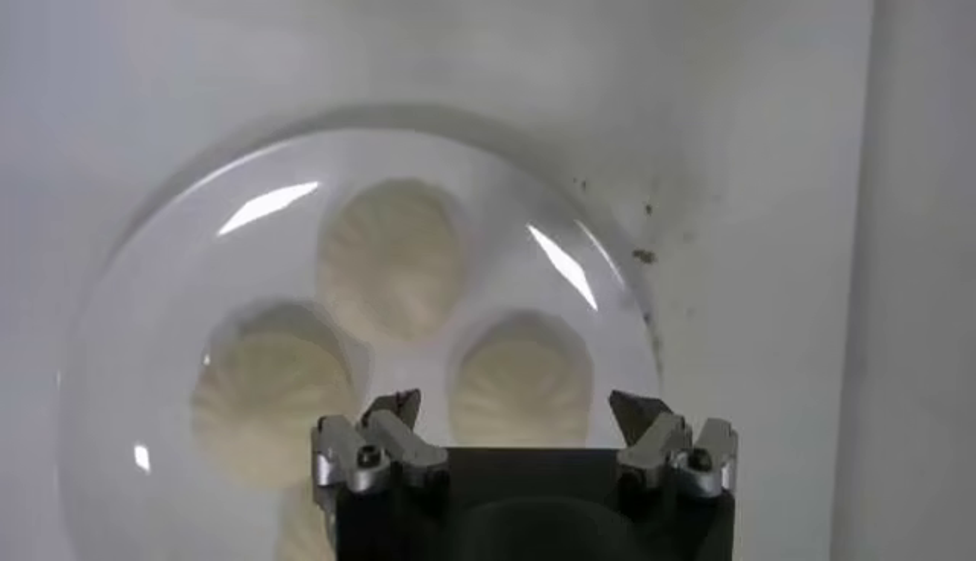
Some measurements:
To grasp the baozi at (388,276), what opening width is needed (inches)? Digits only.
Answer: 3.2
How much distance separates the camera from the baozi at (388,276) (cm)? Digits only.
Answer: 27.9
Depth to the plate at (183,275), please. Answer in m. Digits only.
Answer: 0.258
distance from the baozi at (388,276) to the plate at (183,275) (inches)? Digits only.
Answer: 4.1
